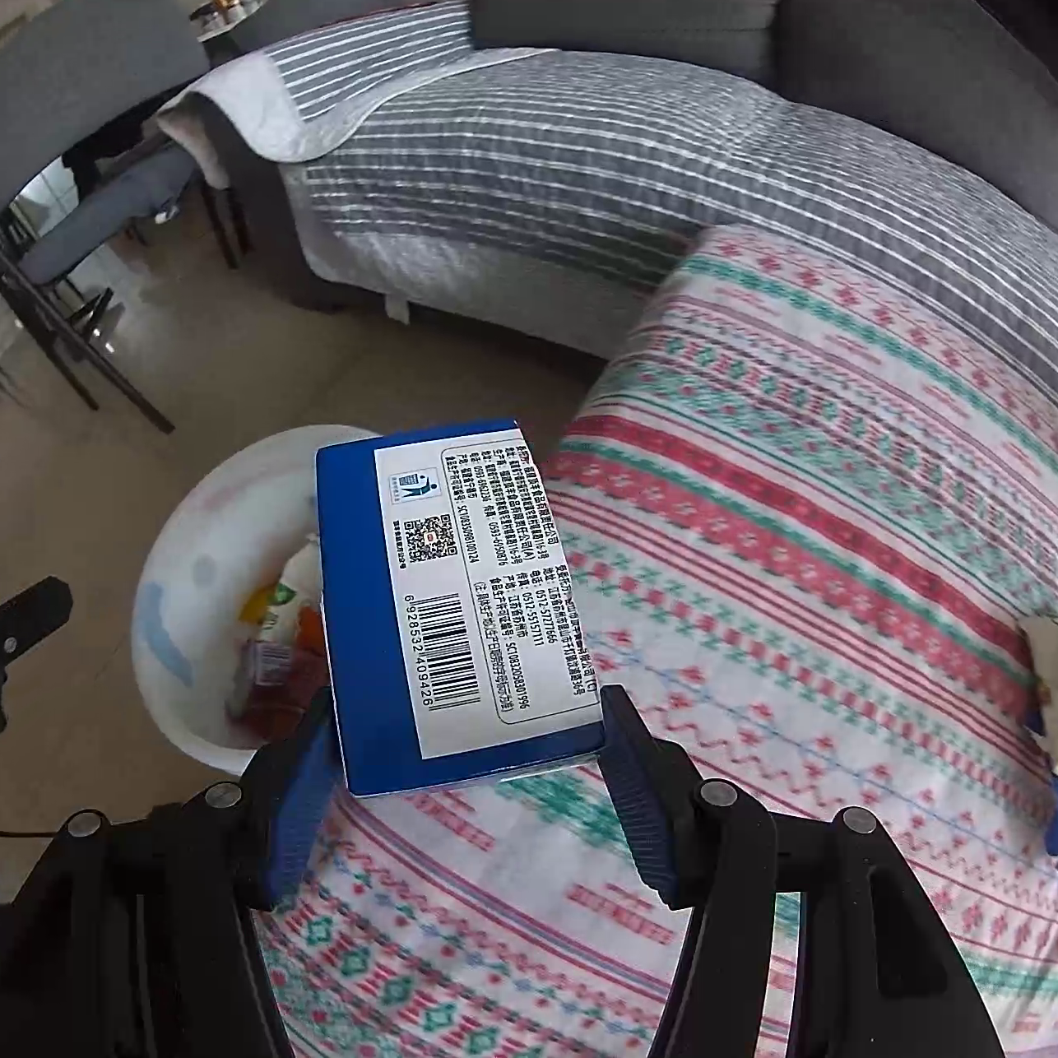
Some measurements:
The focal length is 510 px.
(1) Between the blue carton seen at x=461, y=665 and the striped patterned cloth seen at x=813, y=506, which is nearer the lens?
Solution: The blue carton
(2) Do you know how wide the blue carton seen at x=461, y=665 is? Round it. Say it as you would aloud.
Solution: Five centimetres
